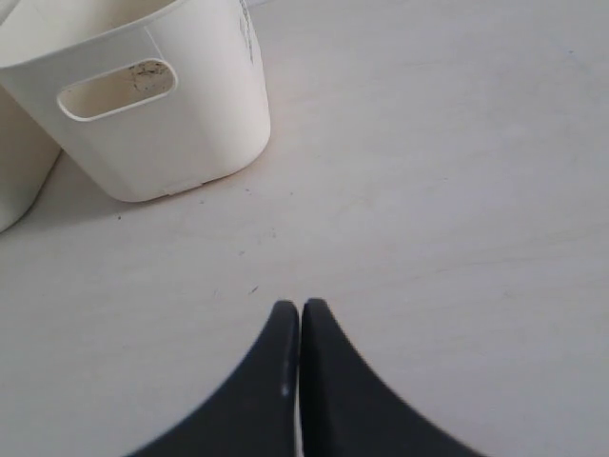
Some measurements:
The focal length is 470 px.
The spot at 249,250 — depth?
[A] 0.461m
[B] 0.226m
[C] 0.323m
[C]
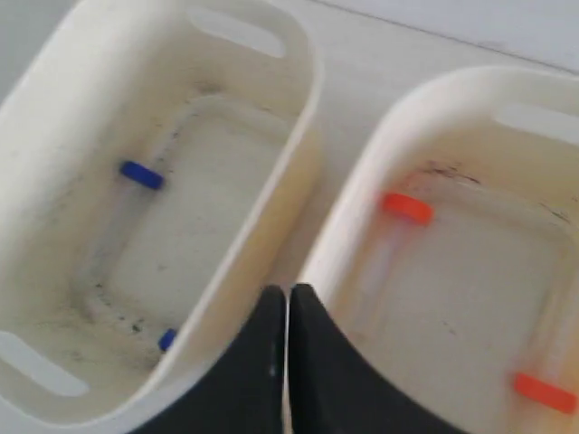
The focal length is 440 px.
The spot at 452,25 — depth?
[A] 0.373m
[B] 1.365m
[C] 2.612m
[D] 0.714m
[A]
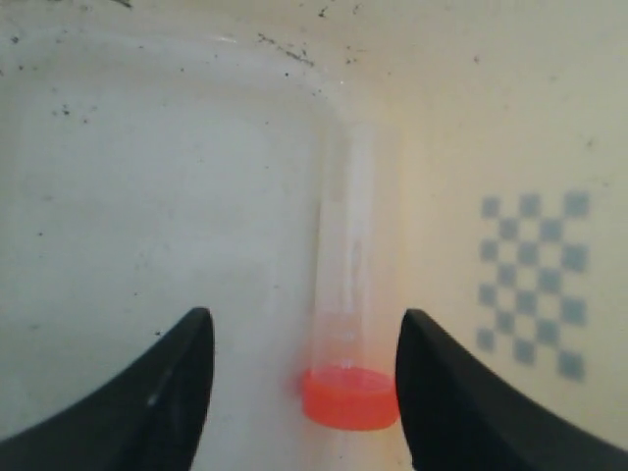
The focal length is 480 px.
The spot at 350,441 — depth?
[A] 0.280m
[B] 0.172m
[B]
